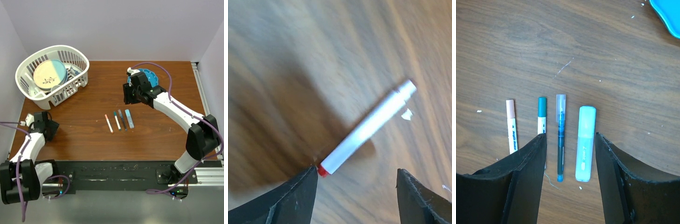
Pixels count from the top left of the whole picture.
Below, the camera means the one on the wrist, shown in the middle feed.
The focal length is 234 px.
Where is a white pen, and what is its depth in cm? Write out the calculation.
Position in the image: (366, 126)
Edges: (320, 175), (413, 83)
Span in the image = √((413 - 320)² + (175 - 83)²) = 131 px
Physical span ≈ 8.7 cm
Depth = focal length · physical span / span in the image = 234 · 8.7 / 131 = 15.5 cm
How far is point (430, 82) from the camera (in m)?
0.164
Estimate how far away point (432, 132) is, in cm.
17.9
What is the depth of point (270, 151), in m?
0.136
